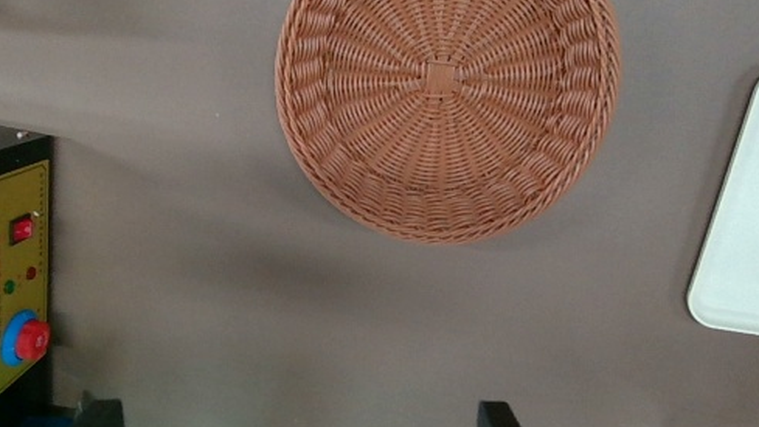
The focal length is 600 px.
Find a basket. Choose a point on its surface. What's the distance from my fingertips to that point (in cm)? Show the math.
Where the fingertips would meet: pixel (305, 410), depth ≈ 16.3 cm
Basket: pixel (447, 50), depth ≈ 54.9 cm
Ahead = object depth - fingertip depth = 54.9 - 16.3 = 38.6 cm
Right of the fingertips ≈ 10.1 cm
Down from the fingertips ≈ -20.5 cm
Distance = √(ahead² + right² + down²) = √(38.6² + 10.1² + (-20.5)²) = 44.9 cm
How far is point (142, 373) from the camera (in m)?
0.698
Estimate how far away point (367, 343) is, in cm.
65.8
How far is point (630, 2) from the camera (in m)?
0.534
